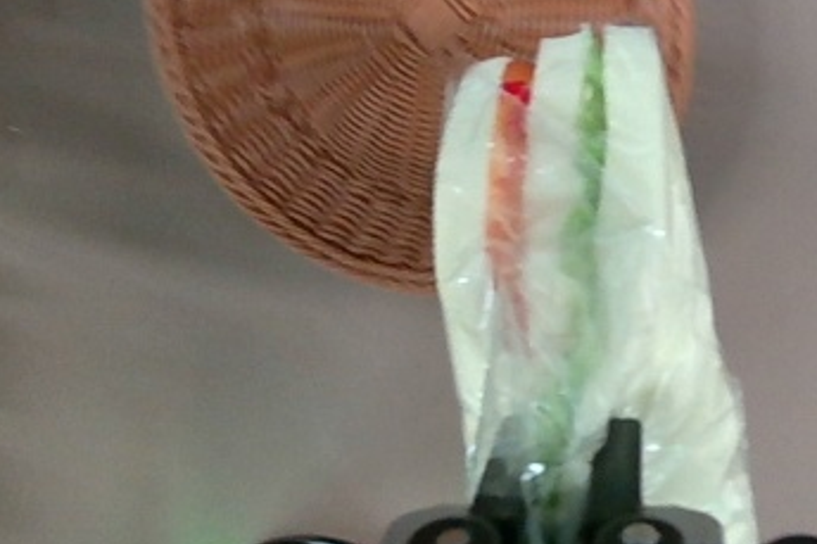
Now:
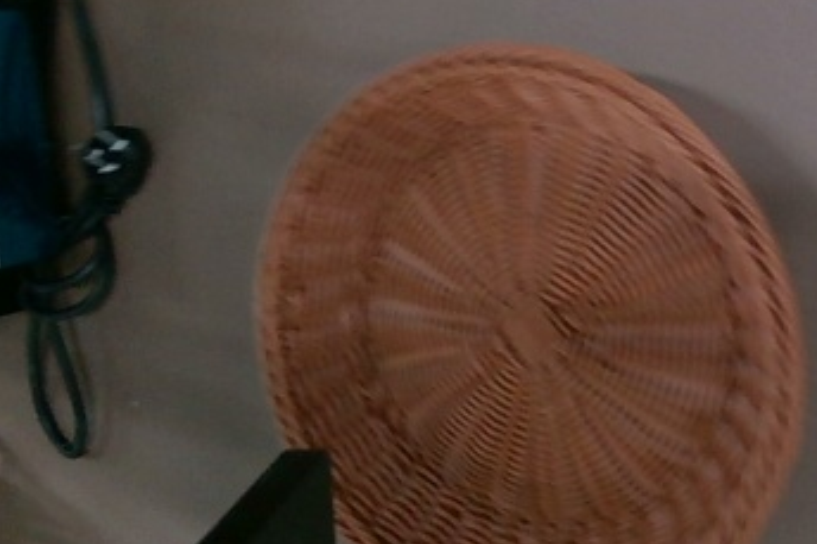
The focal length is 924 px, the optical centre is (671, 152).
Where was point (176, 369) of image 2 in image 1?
[58, 90]
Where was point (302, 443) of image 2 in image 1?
[210, 137]
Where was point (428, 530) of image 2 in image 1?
[341, 214]
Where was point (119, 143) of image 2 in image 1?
out of view
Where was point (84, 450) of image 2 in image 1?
out of view
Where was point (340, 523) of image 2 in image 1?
[254, 209]
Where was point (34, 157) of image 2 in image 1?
out of view
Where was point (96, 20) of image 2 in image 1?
out of view
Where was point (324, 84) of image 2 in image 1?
out of view
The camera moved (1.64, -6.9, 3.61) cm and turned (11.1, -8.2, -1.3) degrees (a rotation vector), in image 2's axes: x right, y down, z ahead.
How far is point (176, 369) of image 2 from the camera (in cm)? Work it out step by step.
Match in image 1: (58, 90)
Lens distortion: small
Corrected for the turn = (58, 90) rotated by (-11.1, 8.2, 1.3) degrees = (231, 256)
Parallax in y = 256 - 369 = -113 px
Pixels from centre = 256 - 152 = 104 px
Depth = (focal length * move down - pixels from centre * move ahead) / parallax = (924 * (-6.9) - 104 * 3.61) / (-113) = (-6375.6 - 375.44) / (-113) = -6751.04 / (-113) = 59.7 cm
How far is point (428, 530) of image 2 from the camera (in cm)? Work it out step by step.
Match in image 1: (341, 214)
Lens distortion: small
Corrected for the turn = (341, 214) rotated by (-11.1, 8.2, 1.3) degrees = (473, 386)
Parallax in y = 386 - 530 = -144 px
Pixels from centre = 386 - 152 = 234 px
Depth = (focal length * move down - pixels from centre * move ahead) / parallax = (924 * (-6.9) - 234 * 3.61) / (-144) = (-6375.6 - 844.74) / (-144) = -7220.34 / (-144) = 50.1 cm
